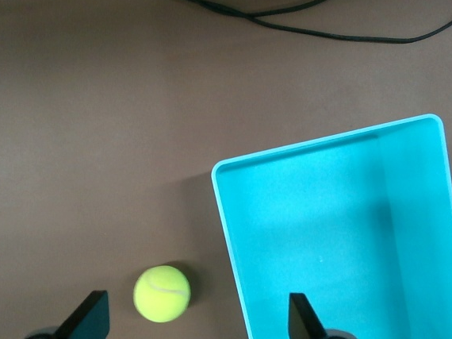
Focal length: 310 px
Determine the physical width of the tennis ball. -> Approximately 6.9 cm
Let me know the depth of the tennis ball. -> Approximately 36.3 cm
